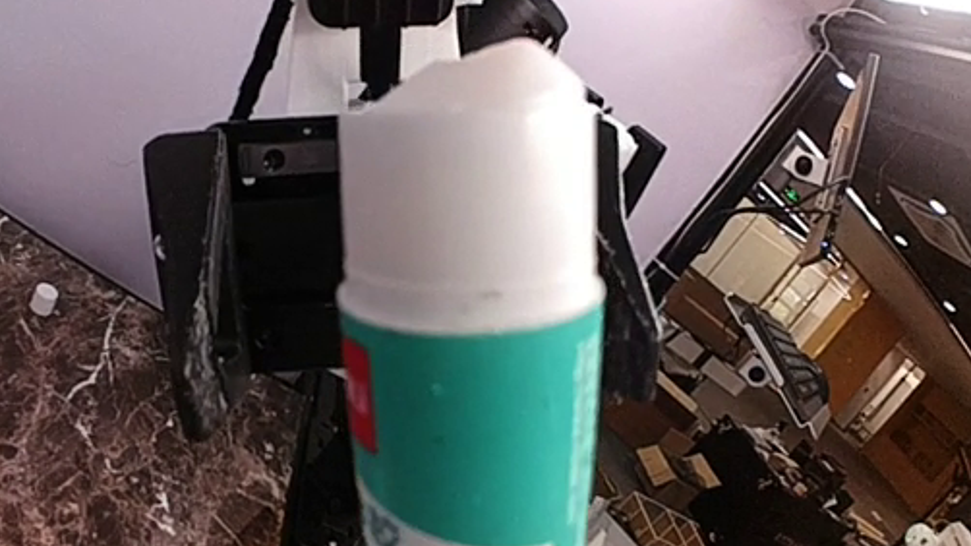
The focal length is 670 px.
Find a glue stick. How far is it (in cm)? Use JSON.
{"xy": [472, 291], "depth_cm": 4.8}
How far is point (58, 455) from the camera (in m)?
0.45
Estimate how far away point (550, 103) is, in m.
0.05
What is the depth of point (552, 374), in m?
0.05
